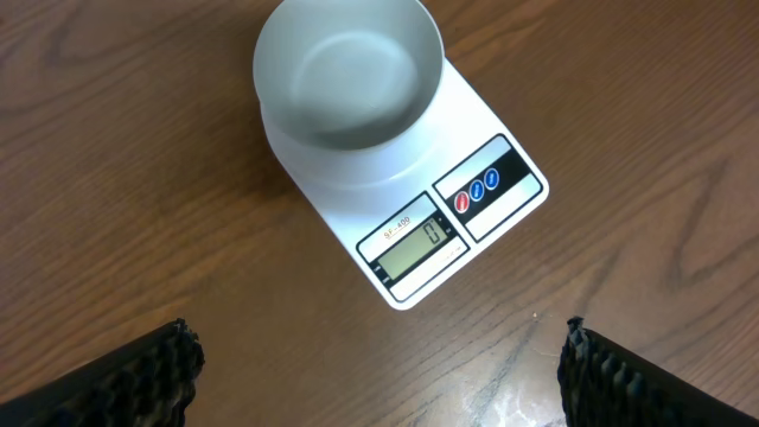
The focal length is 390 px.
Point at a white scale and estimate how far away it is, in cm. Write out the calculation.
Pixel: (446, 185)
Edges: (324, 219), (480, 99)
Size in the image = sqrt((480 - 324)**2 + (219 - 99)**2) = 197 px
Actual size ~ 15.0 cm
Depth = focal length * actual size / size in the image = 390 * 15.0 / 197 = 29.7 cm
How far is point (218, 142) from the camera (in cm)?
32.2
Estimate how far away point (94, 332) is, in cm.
30.3
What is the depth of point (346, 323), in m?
0.296
